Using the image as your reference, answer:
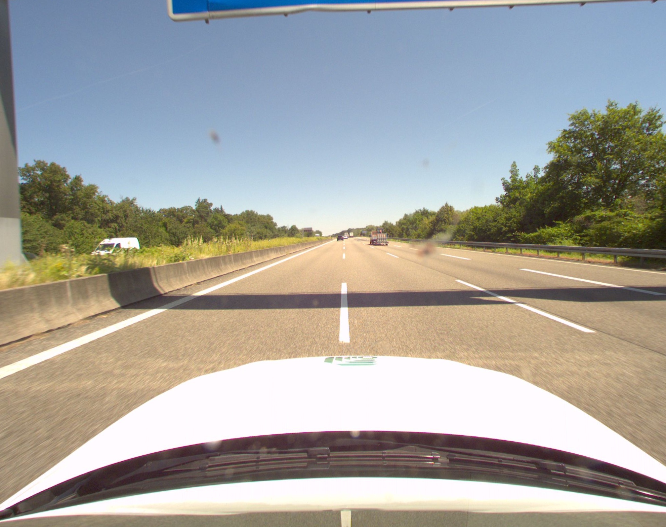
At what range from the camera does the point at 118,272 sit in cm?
762

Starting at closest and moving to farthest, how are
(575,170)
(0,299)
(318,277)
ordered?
(0,299) → (318,277) → (575,170)

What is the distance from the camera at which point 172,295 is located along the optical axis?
9.05 m

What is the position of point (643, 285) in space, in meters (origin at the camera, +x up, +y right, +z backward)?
(-0.60, 8.63, -8.78)

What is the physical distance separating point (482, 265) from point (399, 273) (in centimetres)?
509

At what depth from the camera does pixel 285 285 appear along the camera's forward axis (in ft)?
34.6

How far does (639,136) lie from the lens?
851 inches

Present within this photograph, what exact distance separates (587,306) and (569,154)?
24146 millimetres

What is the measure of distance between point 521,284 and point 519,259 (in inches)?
404

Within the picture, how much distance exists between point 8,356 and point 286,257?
20.0 metres

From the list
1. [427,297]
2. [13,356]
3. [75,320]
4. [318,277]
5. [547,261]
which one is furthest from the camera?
[547,261]

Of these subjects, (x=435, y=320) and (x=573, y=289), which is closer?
(x=435, y=320)

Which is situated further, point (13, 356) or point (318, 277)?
point (318, 277)

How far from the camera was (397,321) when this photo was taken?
5769 millimetres

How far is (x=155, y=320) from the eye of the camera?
20.9 ft

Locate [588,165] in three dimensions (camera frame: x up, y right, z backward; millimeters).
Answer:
(7199, 19075, -22889)

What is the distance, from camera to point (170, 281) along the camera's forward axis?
32.1 ft

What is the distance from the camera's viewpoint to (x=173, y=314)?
22.4ft

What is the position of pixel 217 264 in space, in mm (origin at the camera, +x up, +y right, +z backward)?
(12, -4596, -13375)

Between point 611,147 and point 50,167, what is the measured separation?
75.3m

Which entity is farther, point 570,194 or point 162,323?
point 570,194

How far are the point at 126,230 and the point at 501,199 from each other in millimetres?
73394

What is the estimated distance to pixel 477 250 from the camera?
28014 mm
